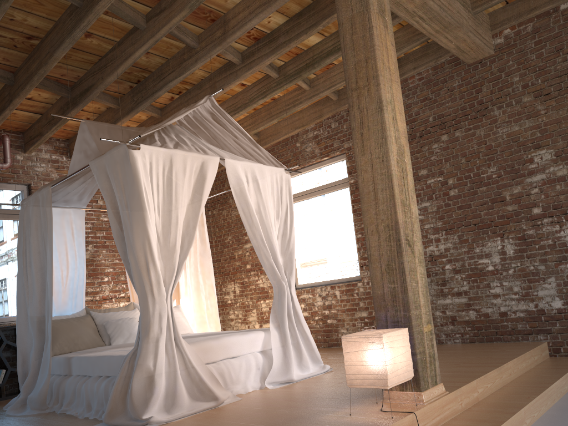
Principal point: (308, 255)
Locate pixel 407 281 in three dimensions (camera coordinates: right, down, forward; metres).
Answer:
(0.65, 0.17, 3.21)

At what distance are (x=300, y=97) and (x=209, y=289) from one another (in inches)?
108

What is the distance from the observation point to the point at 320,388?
4054 millimetres

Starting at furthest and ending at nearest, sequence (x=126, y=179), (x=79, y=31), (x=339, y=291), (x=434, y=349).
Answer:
1. (x=339, y=291)
2. (x=79, y=31)
3. (x=126, y=179)
4. (x=434, y=349)

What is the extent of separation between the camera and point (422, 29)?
460 centimetres

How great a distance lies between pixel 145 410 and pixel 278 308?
5.54ft

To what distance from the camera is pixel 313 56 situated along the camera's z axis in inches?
217

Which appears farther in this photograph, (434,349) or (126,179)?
(126,179)

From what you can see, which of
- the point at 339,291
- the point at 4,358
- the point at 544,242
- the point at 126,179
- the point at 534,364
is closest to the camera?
the point at 126,179

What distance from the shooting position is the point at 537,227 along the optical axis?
5.14m

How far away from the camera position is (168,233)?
3.90m

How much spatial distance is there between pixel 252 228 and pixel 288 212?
1.65 ft

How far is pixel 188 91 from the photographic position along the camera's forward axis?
6063 millimetres

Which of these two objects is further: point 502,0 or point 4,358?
point 4,358

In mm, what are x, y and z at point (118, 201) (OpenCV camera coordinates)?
(-1501, -425, 3874)

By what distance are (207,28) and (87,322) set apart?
3308 millimetres

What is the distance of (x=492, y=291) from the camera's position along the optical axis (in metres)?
5.46

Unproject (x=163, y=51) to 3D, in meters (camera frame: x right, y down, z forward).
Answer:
(-1.54, -2.15, 5.16)

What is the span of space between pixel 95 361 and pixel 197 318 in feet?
6.46

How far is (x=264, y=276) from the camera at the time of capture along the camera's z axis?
782 cm

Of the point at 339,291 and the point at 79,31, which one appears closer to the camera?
the point at 79,31

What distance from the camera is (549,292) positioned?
16.7ft

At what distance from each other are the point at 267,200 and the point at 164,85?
74.8 inches
